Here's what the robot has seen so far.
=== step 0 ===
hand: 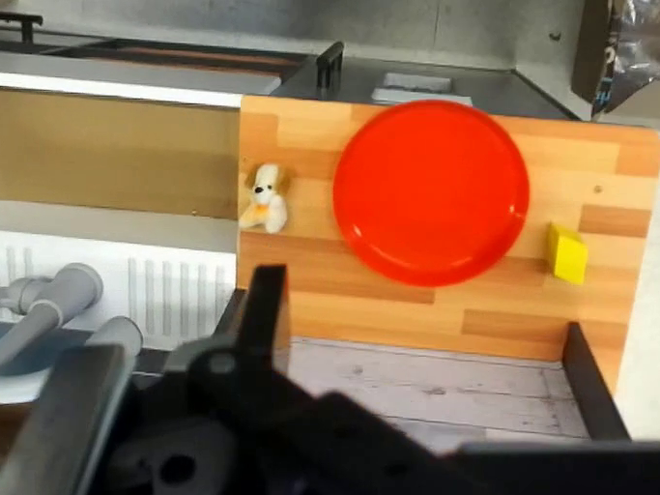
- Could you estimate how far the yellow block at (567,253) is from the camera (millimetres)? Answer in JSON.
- {"estimate_mm": 623}
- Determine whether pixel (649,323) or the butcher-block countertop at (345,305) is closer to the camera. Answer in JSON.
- {"estimate": "butcher-block countertop at (345,305)"}
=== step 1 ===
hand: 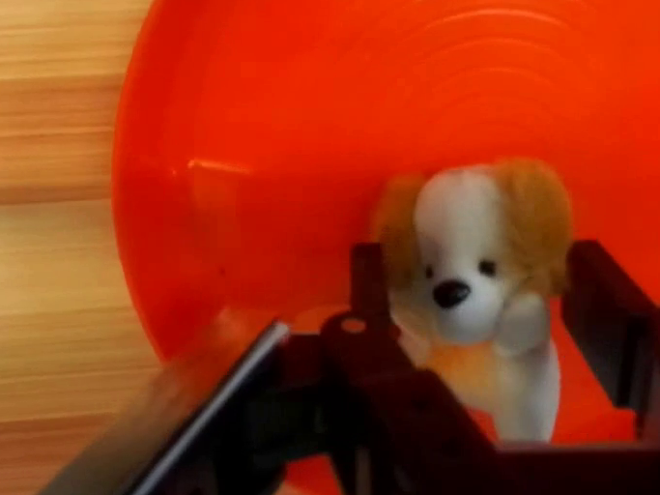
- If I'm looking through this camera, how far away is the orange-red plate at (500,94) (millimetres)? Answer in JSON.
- {"estimate_mm": 178}
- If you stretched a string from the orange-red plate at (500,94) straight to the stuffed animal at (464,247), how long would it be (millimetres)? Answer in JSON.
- {"estimate_mm": 43}
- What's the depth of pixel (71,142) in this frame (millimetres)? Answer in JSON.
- {"estimate_mm": 180}
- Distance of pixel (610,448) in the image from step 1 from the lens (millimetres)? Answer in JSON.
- {"estimate_mm": 97}
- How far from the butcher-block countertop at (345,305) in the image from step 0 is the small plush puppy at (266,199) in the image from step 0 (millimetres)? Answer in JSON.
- {"estimate_mm": 158}
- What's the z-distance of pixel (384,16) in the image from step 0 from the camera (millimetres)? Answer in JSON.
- {"estimate_mm": 1167}
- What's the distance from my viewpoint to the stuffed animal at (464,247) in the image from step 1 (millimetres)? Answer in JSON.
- {"estimate_mm": 164}
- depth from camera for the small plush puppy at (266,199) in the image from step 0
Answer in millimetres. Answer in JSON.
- {"estimate_mm": 639}
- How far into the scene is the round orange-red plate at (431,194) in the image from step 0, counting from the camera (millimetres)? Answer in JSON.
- {"estimate_mm": 676}
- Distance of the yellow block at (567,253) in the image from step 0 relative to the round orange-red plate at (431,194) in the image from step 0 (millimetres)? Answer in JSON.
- {"estimate_mm": 138}
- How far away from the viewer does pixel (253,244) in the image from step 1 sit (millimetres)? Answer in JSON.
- {"estimate_mm": 186}
